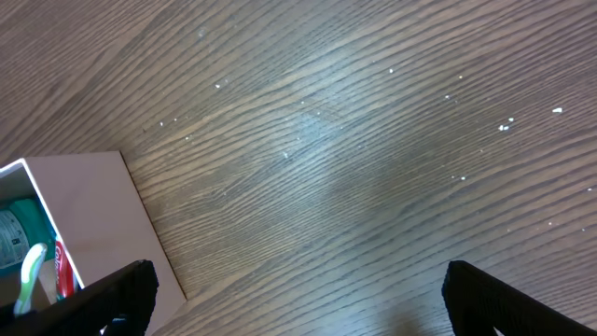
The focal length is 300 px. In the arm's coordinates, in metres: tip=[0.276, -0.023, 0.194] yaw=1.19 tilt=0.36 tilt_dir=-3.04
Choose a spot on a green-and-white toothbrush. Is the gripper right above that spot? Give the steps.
Green-and-white toothbrush: at (35, 255)
Going straight down, the gripper lands at: (332, 179)
Offset right in the image ≈ -0.216 m
Offset up in the image ≈ -0.048 m
Image right, in the arm's axes = (cos(yaw), sin(yaw)) = (cos(1.19), sin(1.19)) = (0.372, 0.928)
Image up, in the arm's axes = (-sin(yaw), cos(yaw)) = (-0.928, 0.372)
Move = offset right * image right + offset up * image up = -0.216 * (0.372, 0.928) + (-0.048) * (-0.928, 0.372) = (-0.036, -0.218) m
Target = tip + move = (0.276, -0.023) + (-0.036, -0.218) = (0.240, -0.241) m
Length of the move = sqrt((-0.036)^2 + (-0.218)^2) = 0.221 m
Lined up (within 0.02 m)? 0.221 >= 0.02, so no
